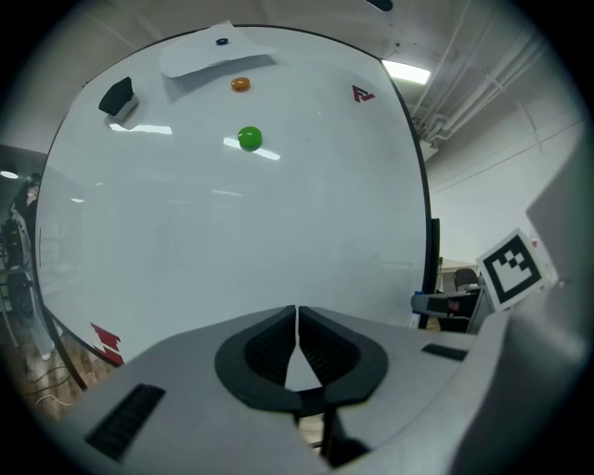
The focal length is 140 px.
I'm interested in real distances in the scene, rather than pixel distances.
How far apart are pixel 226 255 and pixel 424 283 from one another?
366mm

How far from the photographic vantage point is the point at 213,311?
147 millimetres

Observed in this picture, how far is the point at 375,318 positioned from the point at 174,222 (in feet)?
1.064

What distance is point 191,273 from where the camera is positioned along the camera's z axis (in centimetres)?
14.2

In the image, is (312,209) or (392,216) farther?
(392,216)

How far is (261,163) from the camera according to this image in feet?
0.523

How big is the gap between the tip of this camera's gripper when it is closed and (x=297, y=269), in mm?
61

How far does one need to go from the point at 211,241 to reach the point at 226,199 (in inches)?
2.05

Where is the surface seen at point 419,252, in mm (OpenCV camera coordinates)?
(237, 30, 220)

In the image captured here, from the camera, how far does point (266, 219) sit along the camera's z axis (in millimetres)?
162

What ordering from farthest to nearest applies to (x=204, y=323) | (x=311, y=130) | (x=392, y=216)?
(x=392, y=216), (x=311, y=130), (x=204, y=323)

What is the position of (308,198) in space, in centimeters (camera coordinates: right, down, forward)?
(1.5, -4.9, 17.2)

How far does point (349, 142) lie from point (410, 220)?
0.572 feet

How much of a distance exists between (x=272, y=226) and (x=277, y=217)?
1.2cm

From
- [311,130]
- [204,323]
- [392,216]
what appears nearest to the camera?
[204,323]

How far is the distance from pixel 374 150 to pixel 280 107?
0.544ft

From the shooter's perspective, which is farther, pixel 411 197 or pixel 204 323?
pixel 411 197

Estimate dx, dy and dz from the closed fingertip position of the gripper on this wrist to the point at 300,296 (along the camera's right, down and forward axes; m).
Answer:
(-0.003, 0.022, 0.060)

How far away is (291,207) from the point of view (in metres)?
0.168

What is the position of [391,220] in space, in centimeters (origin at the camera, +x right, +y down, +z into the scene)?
(15.4, -2.7, 20.2)

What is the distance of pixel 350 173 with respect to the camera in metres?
0.186

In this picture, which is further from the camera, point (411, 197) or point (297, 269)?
point (411, 197)

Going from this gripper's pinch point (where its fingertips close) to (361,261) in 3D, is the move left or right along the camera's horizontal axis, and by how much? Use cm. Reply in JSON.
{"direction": "right", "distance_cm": 8.5}

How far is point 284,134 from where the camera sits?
16.5 cm

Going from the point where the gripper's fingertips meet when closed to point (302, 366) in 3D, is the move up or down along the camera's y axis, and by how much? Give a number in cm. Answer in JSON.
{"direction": "down", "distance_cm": 14.7}

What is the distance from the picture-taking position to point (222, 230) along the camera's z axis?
15.1cm

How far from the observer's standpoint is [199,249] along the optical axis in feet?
0.474
